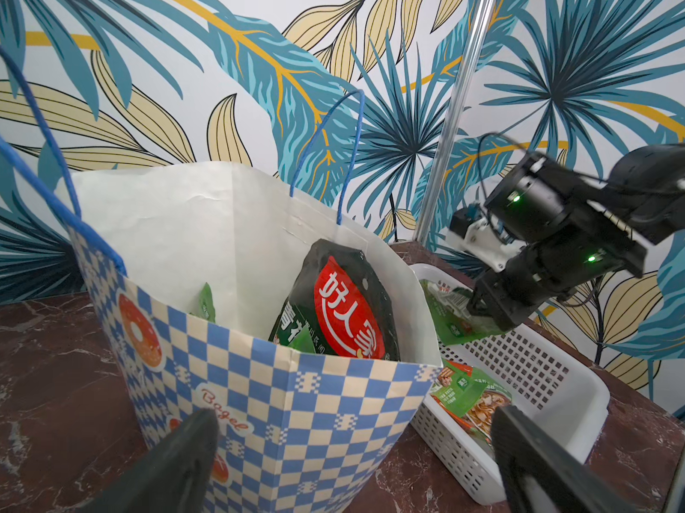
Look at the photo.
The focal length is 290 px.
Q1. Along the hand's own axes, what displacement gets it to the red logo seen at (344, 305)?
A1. 0.8 cm left, then 6.2 cm down, then 14.2 cm forward

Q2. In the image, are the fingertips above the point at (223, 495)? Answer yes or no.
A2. yes

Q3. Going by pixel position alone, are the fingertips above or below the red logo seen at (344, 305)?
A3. below

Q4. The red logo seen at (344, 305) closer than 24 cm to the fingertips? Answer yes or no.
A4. yes

